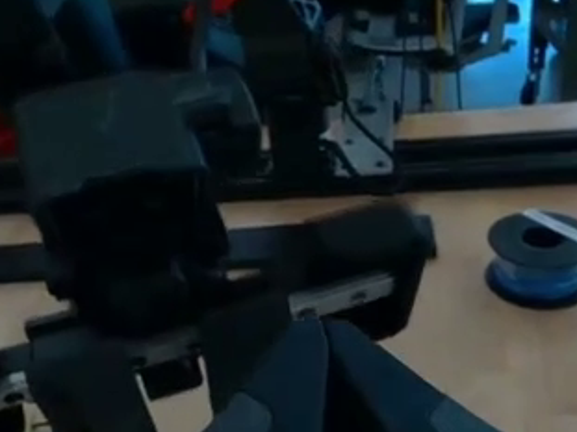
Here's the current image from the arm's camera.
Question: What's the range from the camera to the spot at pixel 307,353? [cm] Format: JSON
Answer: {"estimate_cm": 8.8}

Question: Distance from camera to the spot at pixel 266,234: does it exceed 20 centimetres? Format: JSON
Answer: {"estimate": true}

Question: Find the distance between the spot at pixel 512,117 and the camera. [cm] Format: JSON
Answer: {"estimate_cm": 65.3}

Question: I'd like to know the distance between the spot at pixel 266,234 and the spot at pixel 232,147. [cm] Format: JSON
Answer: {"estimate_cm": 32.9}

